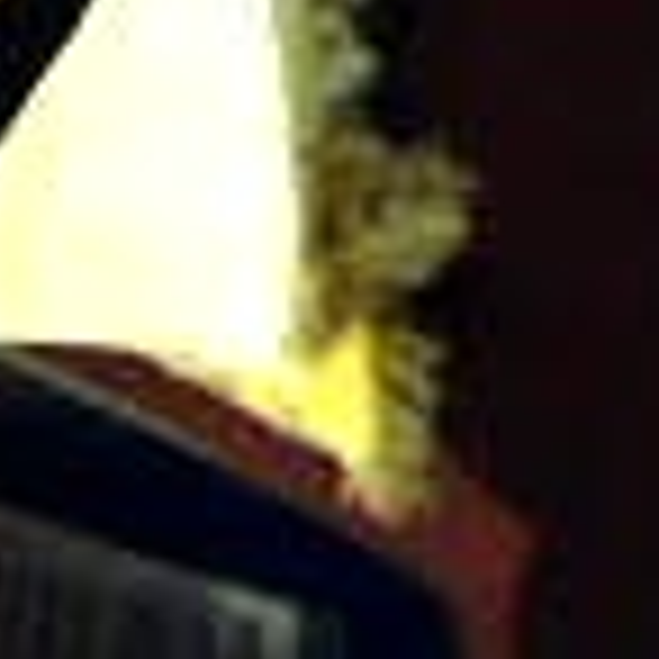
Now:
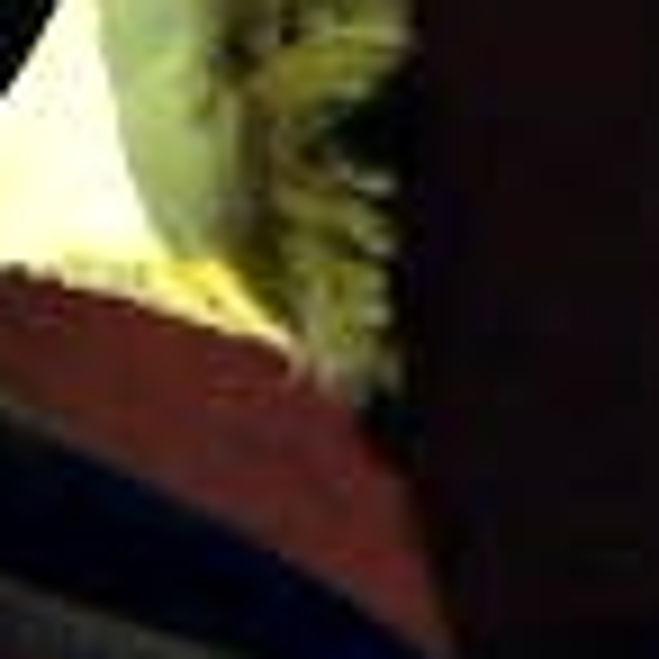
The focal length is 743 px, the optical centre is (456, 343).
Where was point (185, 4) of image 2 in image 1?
[294, 191]
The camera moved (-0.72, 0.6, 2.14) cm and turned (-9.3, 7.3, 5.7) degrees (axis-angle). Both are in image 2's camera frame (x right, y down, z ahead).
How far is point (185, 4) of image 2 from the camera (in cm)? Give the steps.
In image 1: (294, 191)
Lens distortion: too large to triangulate
Depth ≈ 9.5 cm
